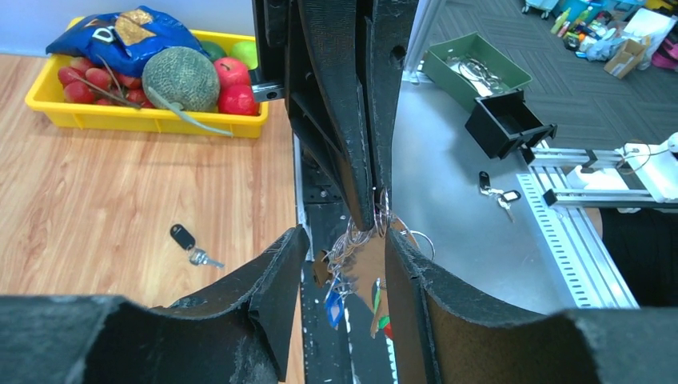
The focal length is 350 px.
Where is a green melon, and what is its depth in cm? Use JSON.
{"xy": [180, 72], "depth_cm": 54.9}
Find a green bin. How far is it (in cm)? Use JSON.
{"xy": [469, 47], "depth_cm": 92.4}
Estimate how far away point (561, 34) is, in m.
3.026
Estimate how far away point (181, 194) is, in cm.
56.2
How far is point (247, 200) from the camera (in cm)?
58.0
